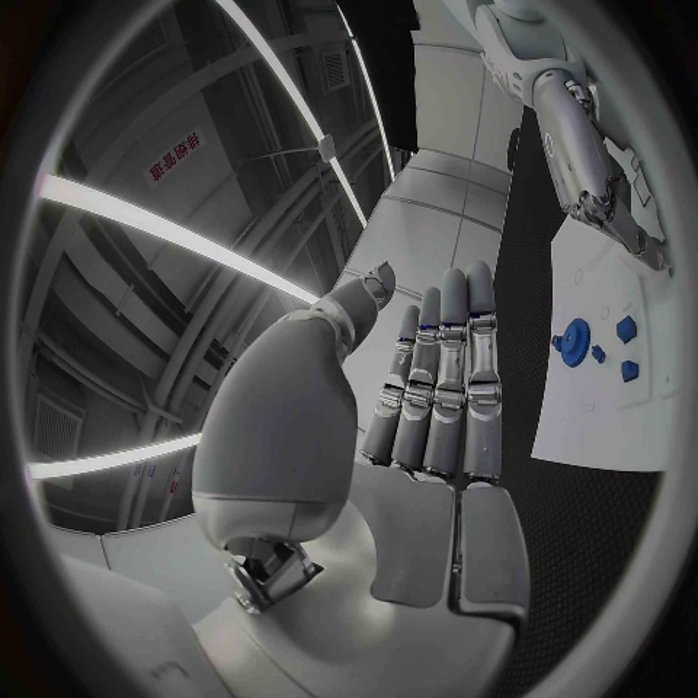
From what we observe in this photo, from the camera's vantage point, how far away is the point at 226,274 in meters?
1.70

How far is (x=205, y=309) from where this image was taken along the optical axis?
1.61 metres

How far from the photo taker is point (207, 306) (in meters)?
1.61
